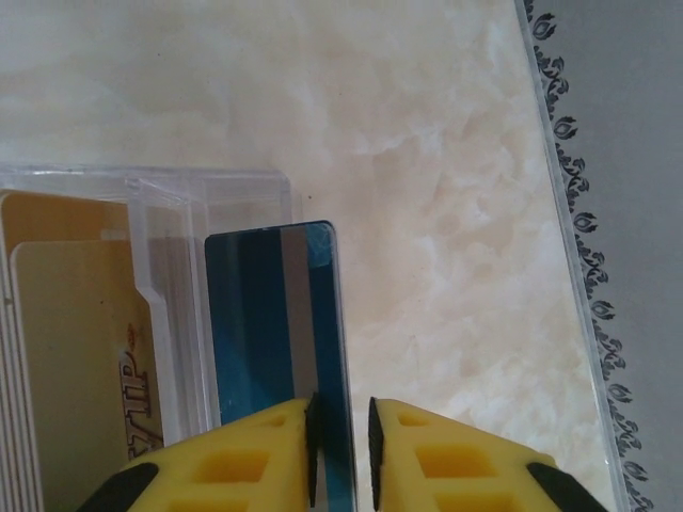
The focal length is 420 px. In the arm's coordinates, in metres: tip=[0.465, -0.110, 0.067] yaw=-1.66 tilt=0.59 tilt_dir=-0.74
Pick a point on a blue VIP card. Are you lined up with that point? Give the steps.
Blue VIP card: pixel (273, 285)
Going straight down, the gripper lands at: (344, 419)
Offset right in the picture ≈ -0.014 m
Offset up in the picture ≈ 0.030 m
Picture right, in the arm's axes = (cos(yaw), sin(yaw)) = (cos(-1.66), sin(-1.66)) = (-0.089, -0.996)
Picture up, in the arm's axes = (-sin(yaw), cos(yaw)) = (0.996, -0.089)
Move = offset right · picture right + offset up · picture up = -0.014 · (-0.089, -0.996) + 0.030 · (0.996, -0.089) = (0.031, 0.011) m
Goal = tip + move = (0.465, -0.110) + (0.031, 0.011) = (0.496, -0.099) m
Length of the move = √(0.031² + 0.011²) = 0.033 m
Lined up (within 0.02 m)? 0.033 ≥ 0.02, so no
